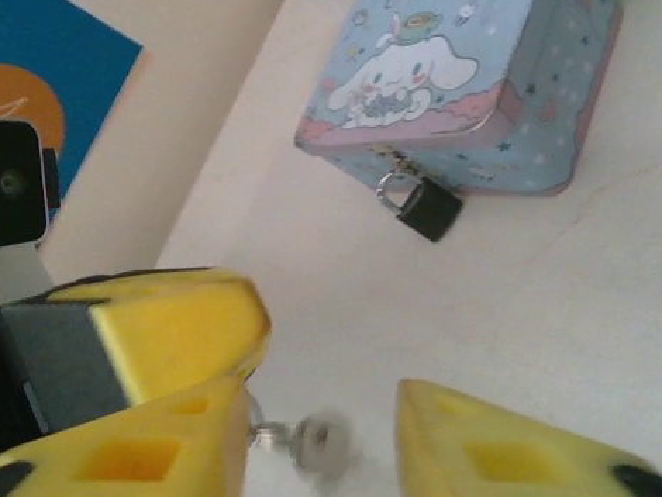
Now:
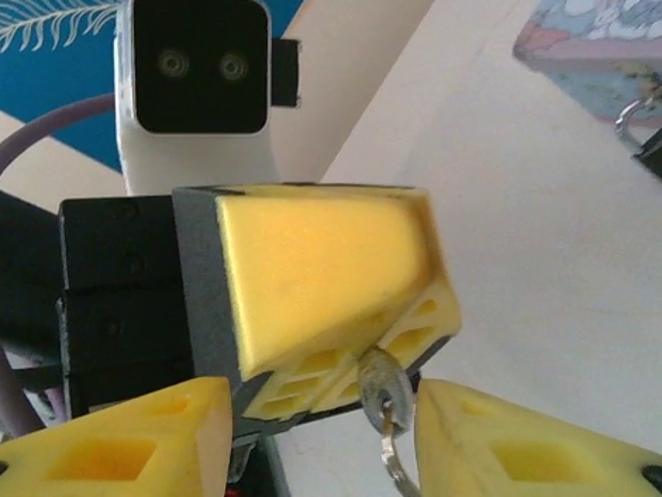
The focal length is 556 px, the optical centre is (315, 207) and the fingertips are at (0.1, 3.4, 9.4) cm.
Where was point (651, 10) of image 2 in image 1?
[383, 104]
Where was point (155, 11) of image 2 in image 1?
out of view
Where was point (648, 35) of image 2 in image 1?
[384, 123]
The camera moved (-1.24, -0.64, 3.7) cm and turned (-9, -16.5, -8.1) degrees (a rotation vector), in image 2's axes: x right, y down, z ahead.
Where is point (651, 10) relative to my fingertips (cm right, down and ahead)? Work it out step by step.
Match in image 1: (383, 104)
Lens distortion: too large to triangulate
Depth by eye ≈ 24.8 cm
Right of the camera ≈ 15.2 cm
Down from the camera ≈ -8.9 cm
From the fingertips = (right, down, depth) − fingertips = (15.2, -8.9, 24.8) − (0.1, 3.4, 9.4) = (15.1, -12.3, 15.4) cm
Between the fingers? no
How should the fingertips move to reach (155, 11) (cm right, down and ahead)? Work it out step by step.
Match in image 1: out of view, so can't triangulate
Depth by eye ≈ 15.3 cm
Right of the camera = (x − centre x) × depth / focal length = (155 − 315) × 15.3 / 556 = -4.4 cm
Down from the camera = (y − centre y) × depth / focal length = (11 − 207) × 15.3 / 556 = -5.4 cm
From the fingertips = (right, down, depth) − fingertips = (-4.4, -5.4, 15.3) − (0.1, 3.4, 9.4) = (-4.5, -8.8, 5.9) cm
Between the fingers? no
